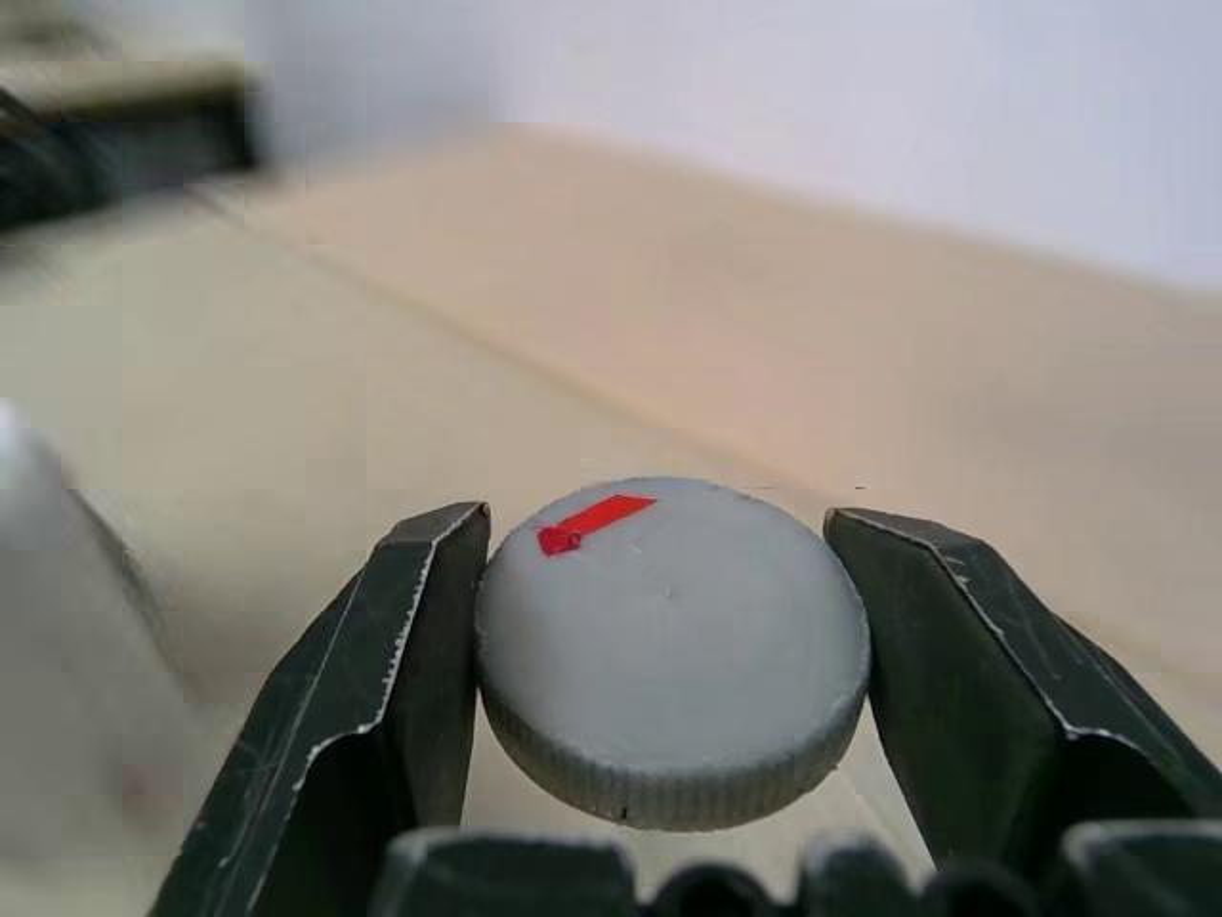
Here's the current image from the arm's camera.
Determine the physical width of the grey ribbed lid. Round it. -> about 4 centimetres
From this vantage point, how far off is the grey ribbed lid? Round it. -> about 8 centimetres
